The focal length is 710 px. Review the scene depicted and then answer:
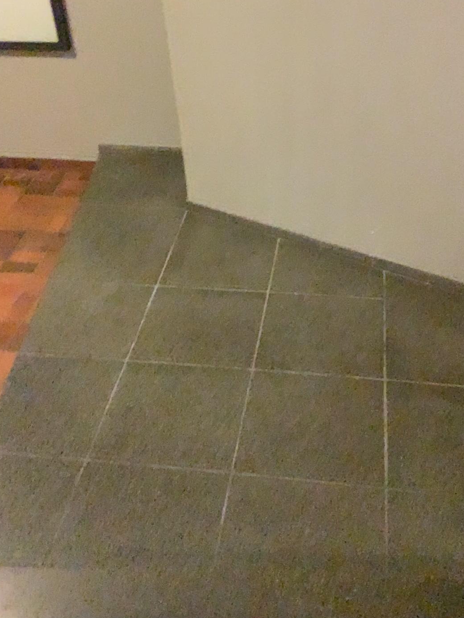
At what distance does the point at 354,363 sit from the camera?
10.4ft

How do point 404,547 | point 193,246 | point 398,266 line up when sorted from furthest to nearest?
point 193,246, point 398,266, point 404,547

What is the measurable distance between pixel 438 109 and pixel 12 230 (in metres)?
2.68

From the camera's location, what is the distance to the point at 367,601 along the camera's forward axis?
2.19m

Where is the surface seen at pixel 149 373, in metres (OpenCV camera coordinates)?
(-0.36, 0.28, 3.20)

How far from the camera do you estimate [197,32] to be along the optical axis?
135 inches

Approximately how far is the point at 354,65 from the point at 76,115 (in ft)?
7.38

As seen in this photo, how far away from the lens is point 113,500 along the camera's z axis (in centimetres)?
271

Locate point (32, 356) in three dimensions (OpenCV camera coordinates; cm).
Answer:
(-91, 22, 332)

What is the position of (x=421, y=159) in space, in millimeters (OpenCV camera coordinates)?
(859, -678, 3173)

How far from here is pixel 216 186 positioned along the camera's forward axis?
397 centimetres

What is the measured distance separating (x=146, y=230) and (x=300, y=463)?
5.95 ft

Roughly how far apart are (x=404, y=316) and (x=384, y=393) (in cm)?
50

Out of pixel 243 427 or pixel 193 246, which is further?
pixel 193 246

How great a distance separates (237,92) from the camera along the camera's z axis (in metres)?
3.52

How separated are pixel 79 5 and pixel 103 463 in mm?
2782

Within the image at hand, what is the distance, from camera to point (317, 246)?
12.5ft

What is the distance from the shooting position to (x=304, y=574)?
2324mm

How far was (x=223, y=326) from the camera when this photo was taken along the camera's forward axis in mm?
3400

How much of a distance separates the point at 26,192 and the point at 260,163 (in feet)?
5.98

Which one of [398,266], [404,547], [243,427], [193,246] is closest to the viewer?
[404,547]

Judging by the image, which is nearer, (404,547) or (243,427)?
(404,547)
